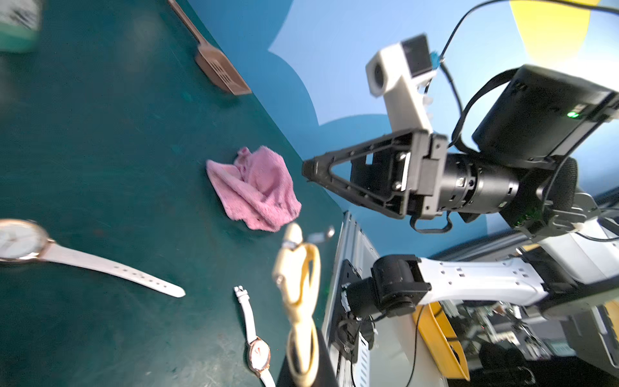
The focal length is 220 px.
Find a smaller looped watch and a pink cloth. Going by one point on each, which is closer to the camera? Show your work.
Smaller looped watch: at (259, 352), depth ≈ 24.3 cm
Pink cloth: at (252, 184), depth ≈ 33.0 cm
Depths: 24.3 < 33.0
Closer: smaller looped watch
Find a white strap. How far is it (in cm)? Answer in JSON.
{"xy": [241, 293], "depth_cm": 26.2}
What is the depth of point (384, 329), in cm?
52.2
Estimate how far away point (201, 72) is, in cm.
40.7
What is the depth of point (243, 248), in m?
0.300
